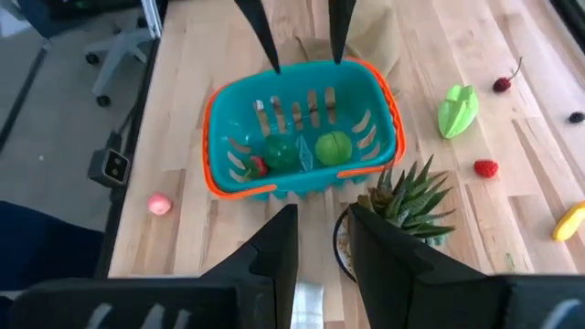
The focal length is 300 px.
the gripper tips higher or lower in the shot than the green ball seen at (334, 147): lower
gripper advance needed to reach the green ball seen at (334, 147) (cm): 28.1
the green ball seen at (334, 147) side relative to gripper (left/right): right
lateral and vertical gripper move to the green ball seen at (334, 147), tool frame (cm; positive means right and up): (3.6, -6.0)
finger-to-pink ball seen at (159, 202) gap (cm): 36.7
